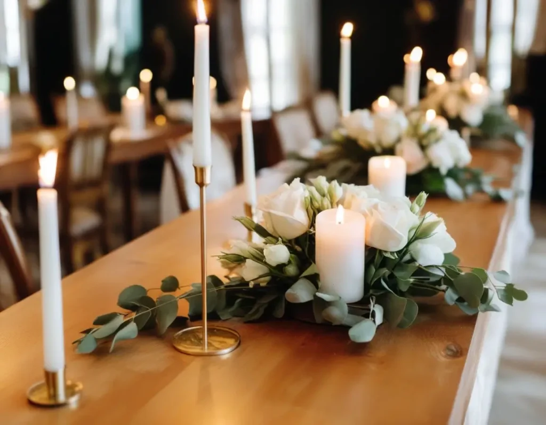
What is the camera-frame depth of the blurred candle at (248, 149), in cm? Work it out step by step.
Opposite edges: (246, 89), (253, 208)
Physical size across the view: about 23.1 cm
Size in pixels = sqrt((253 - 246)^2 + (208 - 89)^2) = 119 px
Focal length: about 680 px
Distance = focal length * physical size / size in pixels = 680 * 23.1 / 119 = 132.0 cm
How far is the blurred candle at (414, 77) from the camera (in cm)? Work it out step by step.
Opposite edges: (415, 46), (410, 108)
Physical size across the view: about 23.7 cm
Size in pixels = sqrt((415 - 410)^2 + (108 - 46)^2) = 62 px
Distance = focal length * physical size / size in pixels = 680 * 23.7 / 62 = 259.9 cm
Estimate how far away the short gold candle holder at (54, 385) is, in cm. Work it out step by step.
Opposite edges: (27, 391), (82, 388)
Physical size across the view: about 6.7 cm
Size in pixels = sqrt((82 - 27)^2 + (391 - 388)^2) = 55 px
Distance = focal length * physical size / size in pixels = 680 * 6.7 / 55 = 82.8 cm
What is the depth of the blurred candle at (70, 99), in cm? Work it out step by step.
Opposite edges: (69, 76), (73, 129)
Physical size across the view: about 31.1 cm
Size in pixels = sqrt((73 - 69)^2 + (129 - 76)^2) = 53 px
Distance = focal length * physical size / size in pixels = 680 * 31.1 / 53 = 399.0 cm
